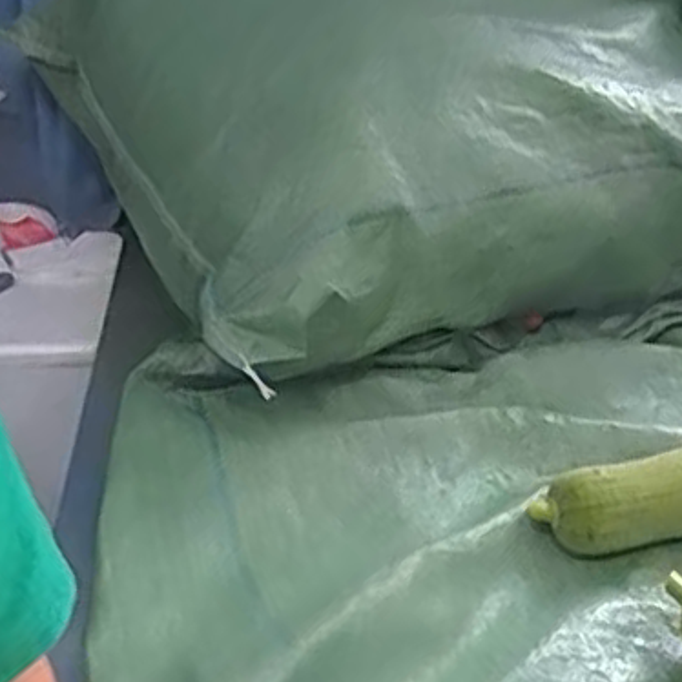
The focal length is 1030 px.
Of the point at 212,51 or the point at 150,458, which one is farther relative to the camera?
the point at 212,51

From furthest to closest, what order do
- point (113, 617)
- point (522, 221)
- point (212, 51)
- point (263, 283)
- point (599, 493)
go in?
1. point (212, 51)
2. point (522, 221)
3. point (263, 283)
4. point (599, 493)
5. point (113, 617)

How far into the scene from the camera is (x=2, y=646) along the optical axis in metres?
0.31

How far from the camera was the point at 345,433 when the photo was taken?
78.0 centimetres

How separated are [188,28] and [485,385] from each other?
48.3 cm

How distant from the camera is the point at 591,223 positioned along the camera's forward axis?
901 mm

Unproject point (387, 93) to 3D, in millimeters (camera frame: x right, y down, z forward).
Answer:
(38, -203, 849)

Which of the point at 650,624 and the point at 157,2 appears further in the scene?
the point at 157,2

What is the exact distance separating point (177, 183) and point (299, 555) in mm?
394

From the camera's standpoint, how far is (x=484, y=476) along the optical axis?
78.3cm

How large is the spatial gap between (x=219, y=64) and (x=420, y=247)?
321 mm

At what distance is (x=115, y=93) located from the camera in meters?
1.08

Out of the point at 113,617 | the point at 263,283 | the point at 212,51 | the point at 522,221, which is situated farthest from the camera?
the point at 212,51

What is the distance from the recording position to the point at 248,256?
0.80 meters

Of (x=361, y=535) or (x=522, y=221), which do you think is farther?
(x=522, y=221)

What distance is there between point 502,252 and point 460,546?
0.30 m

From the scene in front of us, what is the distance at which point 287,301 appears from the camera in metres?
0.76

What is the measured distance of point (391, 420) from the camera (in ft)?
2.62

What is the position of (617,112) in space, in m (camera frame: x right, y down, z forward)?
(0.239, -0.198, 0.888)

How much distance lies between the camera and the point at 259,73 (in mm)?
957

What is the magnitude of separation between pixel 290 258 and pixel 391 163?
0.12 meters

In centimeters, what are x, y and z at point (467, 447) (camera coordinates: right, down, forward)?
(9.9, 8.3, 79.3)

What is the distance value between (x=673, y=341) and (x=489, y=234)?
0.805ft
